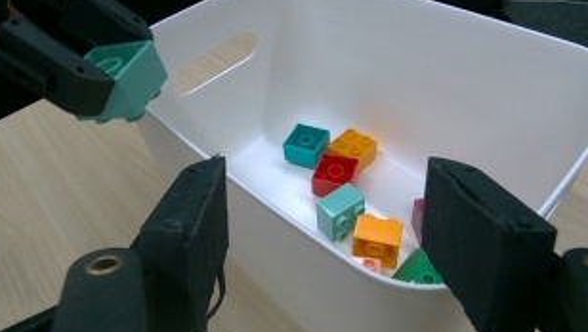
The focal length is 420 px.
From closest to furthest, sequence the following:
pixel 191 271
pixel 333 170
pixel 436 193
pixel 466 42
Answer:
pixel 191 271, pixel 436 193, pixel 466 42, pixel 333 170

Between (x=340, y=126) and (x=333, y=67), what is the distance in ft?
0.192

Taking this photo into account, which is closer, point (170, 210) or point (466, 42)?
point (170, 210)

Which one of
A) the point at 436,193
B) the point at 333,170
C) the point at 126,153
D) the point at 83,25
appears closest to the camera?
the point at 436,193

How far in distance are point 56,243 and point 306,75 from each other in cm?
26.2

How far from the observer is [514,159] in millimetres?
275

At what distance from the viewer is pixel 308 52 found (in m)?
0.366

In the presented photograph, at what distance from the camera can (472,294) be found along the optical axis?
0.261 feet

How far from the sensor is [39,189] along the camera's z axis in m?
0.395

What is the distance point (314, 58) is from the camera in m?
0.368

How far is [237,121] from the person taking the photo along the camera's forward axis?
14.86 inches

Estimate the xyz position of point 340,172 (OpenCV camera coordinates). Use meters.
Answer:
(0.038, 0.005, 0.338)

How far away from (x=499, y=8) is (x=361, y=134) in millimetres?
1739

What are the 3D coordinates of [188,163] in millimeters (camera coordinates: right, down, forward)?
(-56, -2, 220)

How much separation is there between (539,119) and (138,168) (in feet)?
1.105

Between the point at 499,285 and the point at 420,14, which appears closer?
the point at 499,285

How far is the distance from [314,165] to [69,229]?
22.0 cm

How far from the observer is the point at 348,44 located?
13.24 inches

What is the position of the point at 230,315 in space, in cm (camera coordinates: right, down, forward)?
(-4.5, 10.4, 28.9)

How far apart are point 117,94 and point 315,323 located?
0.158 meters

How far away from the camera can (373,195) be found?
0.343m

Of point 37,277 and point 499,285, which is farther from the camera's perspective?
point 37,277

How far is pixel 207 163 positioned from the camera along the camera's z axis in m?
0.093
